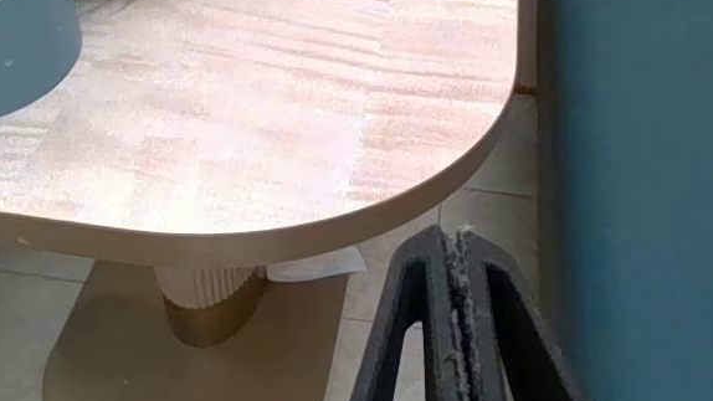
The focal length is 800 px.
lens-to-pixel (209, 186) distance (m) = 0.327
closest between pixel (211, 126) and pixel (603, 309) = pixel (211, 126)
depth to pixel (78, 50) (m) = 0.385
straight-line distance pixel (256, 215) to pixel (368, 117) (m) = 0.079
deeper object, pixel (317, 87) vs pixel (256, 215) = pixel (317, 87)
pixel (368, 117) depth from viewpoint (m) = 0.365
